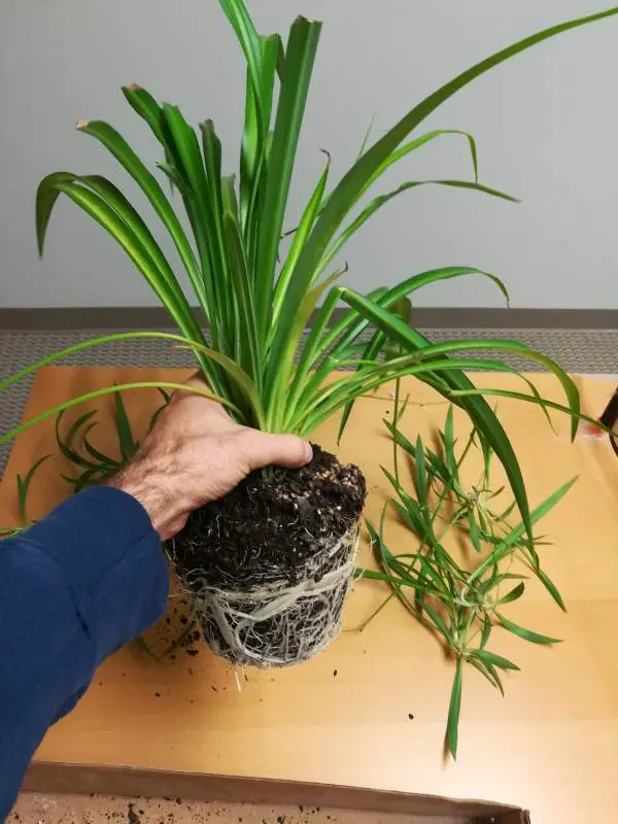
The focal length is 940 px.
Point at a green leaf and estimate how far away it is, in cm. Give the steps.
Pixel: (283, 157)
Opposite edges: (271, 379), (302, 18)
Size in the image = √((302 - 271)² + (379 - 18)²) = 362 px
Actual size ≈ 26.0 cm
Distance = focal length × actual size / size in the image = 940 × 26.0 / 362 = 67.5 cm
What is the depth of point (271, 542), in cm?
78.6
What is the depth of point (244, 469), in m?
0.792
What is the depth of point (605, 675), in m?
0.948
